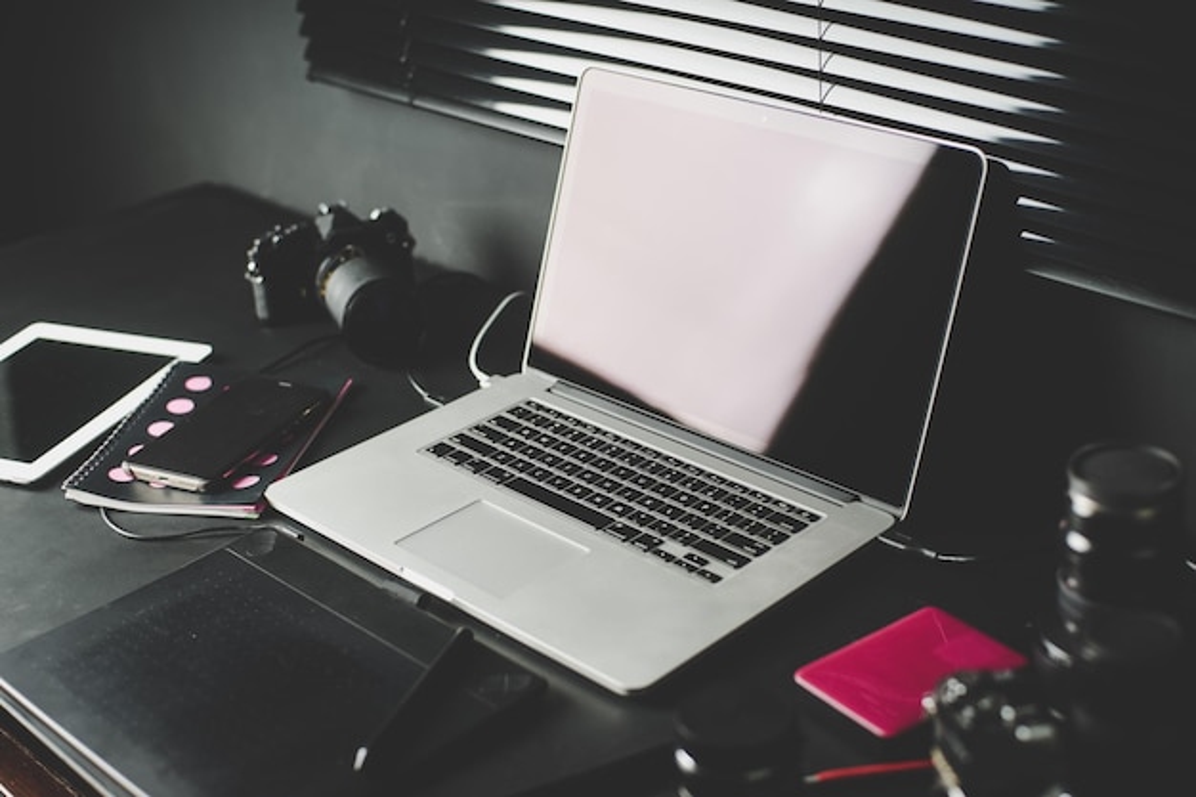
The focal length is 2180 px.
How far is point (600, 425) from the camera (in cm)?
163.0
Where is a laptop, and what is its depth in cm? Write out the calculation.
Pixel: (681, 385)
Edge pixels: (463, 608), (921, 138)
Span in pixels = sqrt((921 - 463)**2 + (608 - 138)**2) = 656 px
Real span ~ 46.6 cm
Distance = focal length * real span / span in pixels = 2180 * 46.6 / 656 = 154.9 cm
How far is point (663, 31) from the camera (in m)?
1.771
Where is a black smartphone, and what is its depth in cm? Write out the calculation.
Pixel: (226, 432)
Edge pixels: (134, 476), (325, 390)
Span in pixels = sqrt((325 - 134)**2 + (476 - 390)**2) = 209 px
Real span ~ 15.8 cm
Distance = focal length * real span / span in pixels = 2180 * 15.8 / 209 = 164.8 cm
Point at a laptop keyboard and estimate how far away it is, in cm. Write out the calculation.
Pixel: (625, 488)
Edge pixels: (453, 434), (782, 541)
Span in pixels = sqrt((782 - 453)**2 + (541 - 434)**2) = 346 px
Real span ~ 24.6 cm
Distance = focal length * real span / span in pixels = 2180 * 24.6 / 346 = 155.0 cm
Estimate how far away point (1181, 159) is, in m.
1.483
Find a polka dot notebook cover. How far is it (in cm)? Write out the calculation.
Pixel: (167, 417)
Edge pixels: (64, 482), (323, 425)
Span in pixels = sqrt((323 - 64)**2 + (482 - 425)**2) = 265 px
Real span ~ 19.8 cm
Distance = focal length * real span / span in pixels = 2180 * 19.8 / 265 = 162.9 cm
